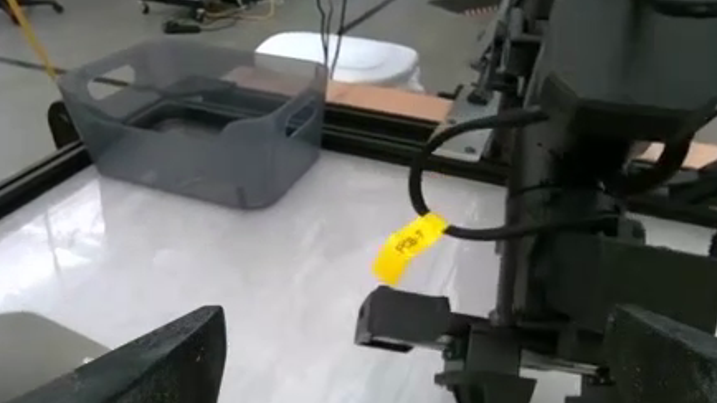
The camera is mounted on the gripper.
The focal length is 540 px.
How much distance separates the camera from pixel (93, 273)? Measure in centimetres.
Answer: Approx. 36.8 centimetres
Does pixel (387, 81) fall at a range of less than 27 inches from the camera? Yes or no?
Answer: No
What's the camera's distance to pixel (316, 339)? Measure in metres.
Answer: Approx. 0.319 metres
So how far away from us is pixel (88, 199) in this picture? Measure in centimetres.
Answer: Approx. 44.8 centimetres
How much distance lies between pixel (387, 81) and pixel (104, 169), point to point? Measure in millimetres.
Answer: Approx. 991 millimetres
